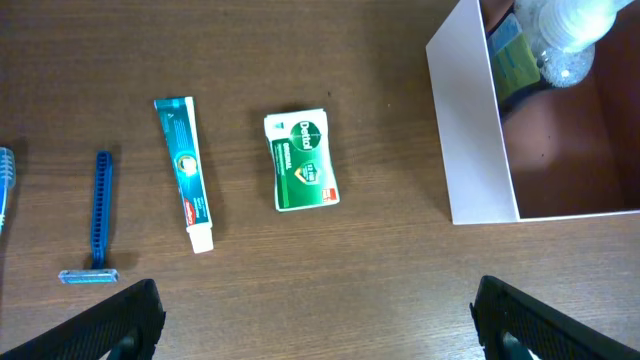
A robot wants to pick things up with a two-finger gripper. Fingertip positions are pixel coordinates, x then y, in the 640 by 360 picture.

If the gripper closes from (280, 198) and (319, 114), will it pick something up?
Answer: No

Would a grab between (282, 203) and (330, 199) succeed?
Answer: No

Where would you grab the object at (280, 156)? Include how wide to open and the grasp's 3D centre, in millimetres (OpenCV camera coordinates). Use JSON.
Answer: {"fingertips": [[262, 168], [339, 158]], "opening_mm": 72, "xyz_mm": [-18, -16, 304]}

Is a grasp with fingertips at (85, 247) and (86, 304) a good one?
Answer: Yes

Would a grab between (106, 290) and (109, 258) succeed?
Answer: Yes

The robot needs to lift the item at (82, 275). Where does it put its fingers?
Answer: [[95, 294], [97, 255]]

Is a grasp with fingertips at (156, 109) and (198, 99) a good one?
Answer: No

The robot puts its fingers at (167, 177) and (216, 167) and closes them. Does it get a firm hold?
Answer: Yes

